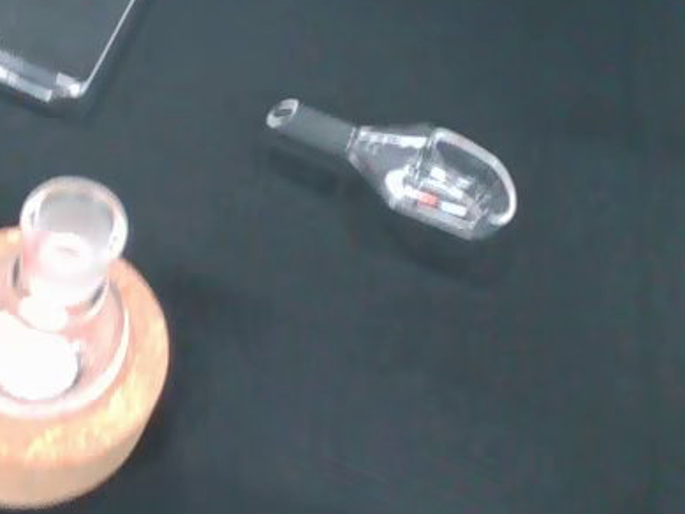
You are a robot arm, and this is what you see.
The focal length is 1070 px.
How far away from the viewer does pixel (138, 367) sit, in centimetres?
About 31.1 cm.
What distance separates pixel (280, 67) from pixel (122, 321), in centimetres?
About 18.3 cm.
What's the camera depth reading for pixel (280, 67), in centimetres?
About 45.8 cm.
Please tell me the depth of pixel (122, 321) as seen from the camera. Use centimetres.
About 30.8 cm.
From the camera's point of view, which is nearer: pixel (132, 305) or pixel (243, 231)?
Pixel (132, 305).
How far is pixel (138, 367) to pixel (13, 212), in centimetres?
About 9.4 cm.
